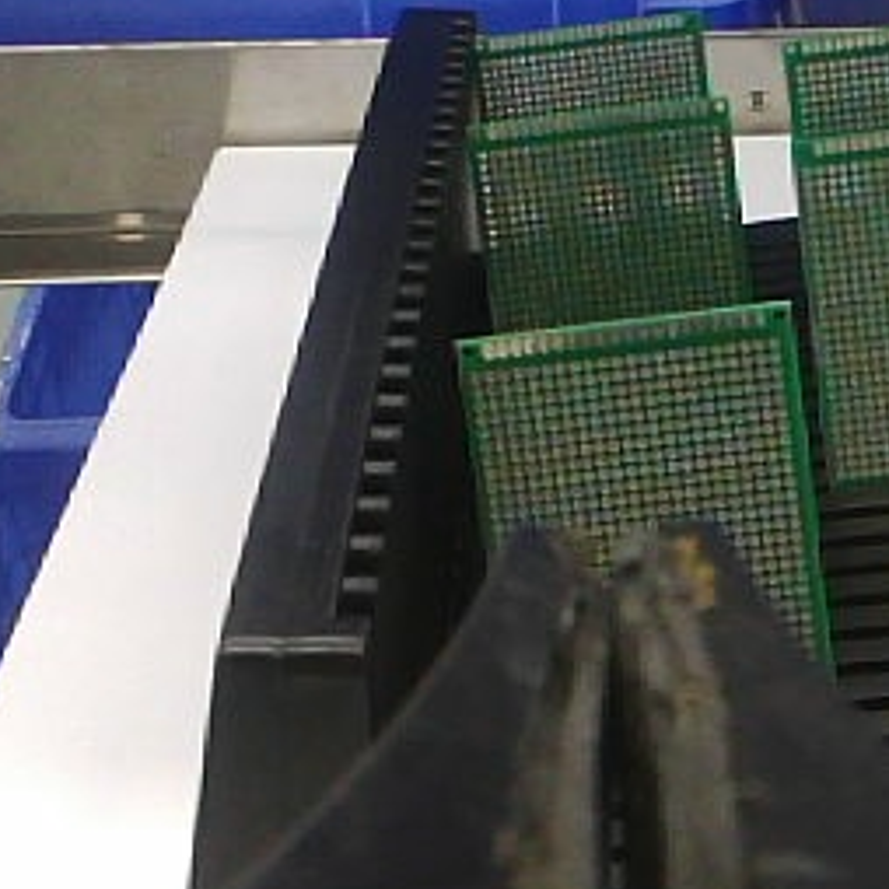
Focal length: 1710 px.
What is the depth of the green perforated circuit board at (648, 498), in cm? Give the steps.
Actual span ≈ 5.8 cm
Edge pixels: (485, 518), (808, 480)
Span in the image = √((808 − 485)² + (518 − 480)²) = 325 px
Depth = focal length × actual span / span in the image = 1710 × 5.8 / 325 = 30.5 cm
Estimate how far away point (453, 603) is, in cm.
29.1
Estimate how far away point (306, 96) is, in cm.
58.4
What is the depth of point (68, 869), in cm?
32.2
